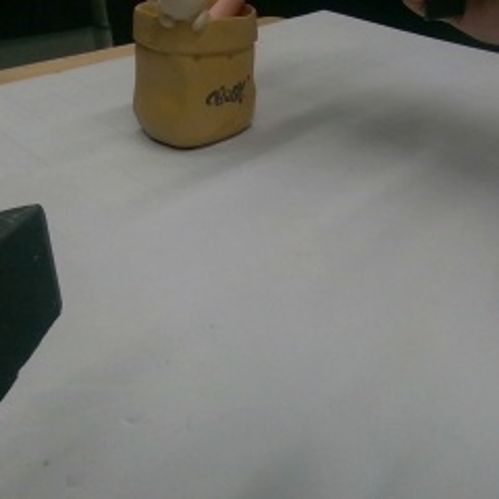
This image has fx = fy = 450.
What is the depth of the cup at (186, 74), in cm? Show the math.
Actual size ~ 7.6 cm
Opposite edges: (136, 74), (254, 74)
Size in pixels = 254 - 136 = 118 px
Depth = focal length * actual size / size in pixels = 450 * 7.6 / 118 = 29.0 cm
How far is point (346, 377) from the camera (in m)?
0.166
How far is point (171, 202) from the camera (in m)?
0.250
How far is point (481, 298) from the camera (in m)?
0.202
